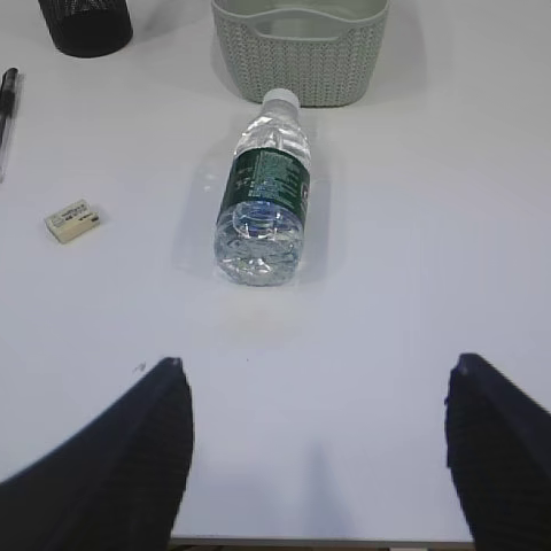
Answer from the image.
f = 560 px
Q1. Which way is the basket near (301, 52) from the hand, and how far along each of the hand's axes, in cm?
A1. left by 0.6 cm, up by 3.2 cm and forward by 39.5 cm

